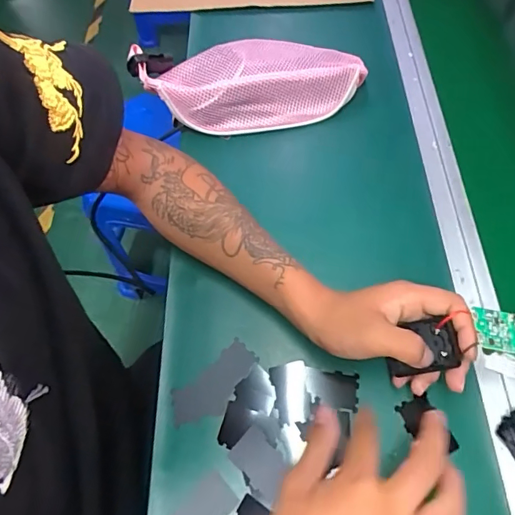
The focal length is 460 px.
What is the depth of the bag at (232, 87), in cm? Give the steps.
Endpoints: (131, 74), (364, 65)
True size ≈ 29.8 cm
Size in pixels = √((364 − 131)² + (74 − 65)²) = 233 px
Distance = focal length × true size / size in pixels = 460 × 29.8 / 233 = 58.8 cm
